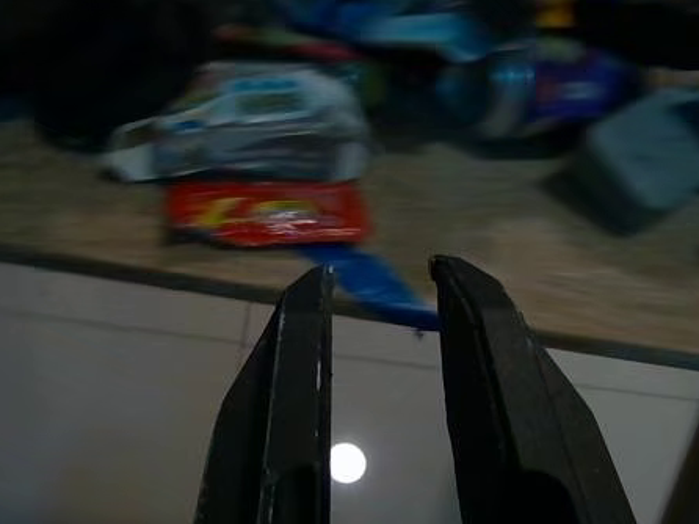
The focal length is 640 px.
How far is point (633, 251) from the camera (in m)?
0.253
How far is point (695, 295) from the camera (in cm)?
23.8
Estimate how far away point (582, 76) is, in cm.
27.4
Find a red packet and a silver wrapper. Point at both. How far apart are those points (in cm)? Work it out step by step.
Red packet: pixel (270, 214), depth ≈ 23.5 cm
Silver wrapper: pixel (246, 118), depth ≈ 25.2 cm
Gap in the image plane ≈ 3.9 cm
Depth gap = 25.2 - 23.5 = 1.7 cm
Distance = √(gap in the image plane² + depth gap²) = √(3.9² + 1.7²) = 4.3 cm
